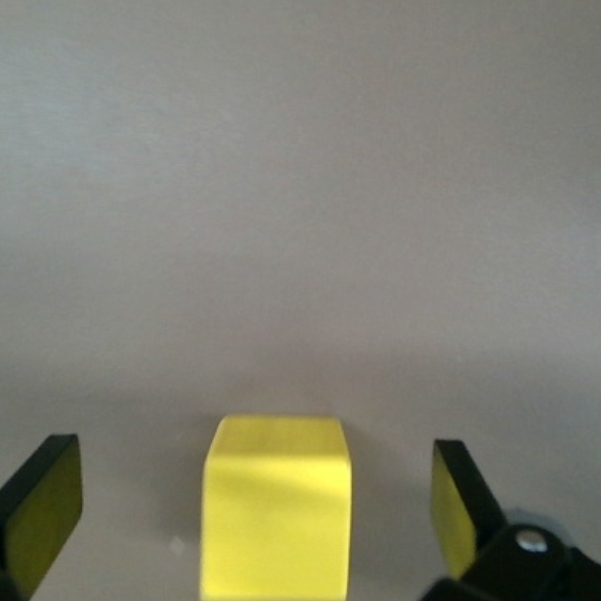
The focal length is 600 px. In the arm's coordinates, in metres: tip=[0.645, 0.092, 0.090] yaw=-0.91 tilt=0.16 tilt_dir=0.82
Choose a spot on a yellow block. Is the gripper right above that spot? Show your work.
Yellow block: at (274, 507)
Where the gripper would land: (279, 388)
Gap right in the picture ≈ 0.001 m
Gap up in the picture ≈ -0.026 m
Picture right, in the arm's axes = (cos(yaw), sin(yaw)) = (cos(-0.91), sin(-0.91)) = (0.614, -0.790)
Picture up, in the arm's axes = (-sin(yaw), cos(yaw)) = (0.790, 0.614)
Move = gap right × picture right + gap up × picture up = 0.001 × (0.614, -0.790) + (-0.026) × (0.790, 0.614) = (-0.020, -0.017) m
Target = tip + move = (0.645, 0.092) + (-0.020, -0.017) = (0.625, 0.075) m
Distance to move = √((-0.020)² + (-0.017)²) = 0.026 m
Lined up (within 0.02 m)? 0.026 ≥ 0.02, so no
